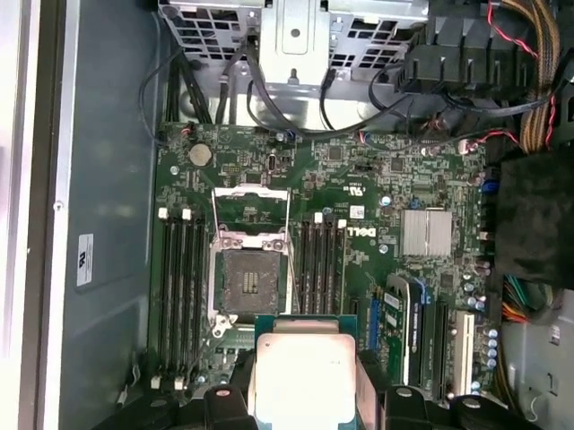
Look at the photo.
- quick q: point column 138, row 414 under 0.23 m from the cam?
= yes
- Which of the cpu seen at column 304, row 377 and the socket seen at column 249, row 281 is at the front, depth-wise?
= cpu
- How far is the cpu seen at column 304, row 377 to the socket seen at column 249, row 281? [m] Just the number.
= 0.177
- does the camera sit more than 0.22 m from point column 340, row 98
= yes
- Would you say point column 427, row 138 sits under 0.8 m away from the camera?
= yes
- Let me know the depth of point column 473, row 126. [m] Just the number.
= 0.328
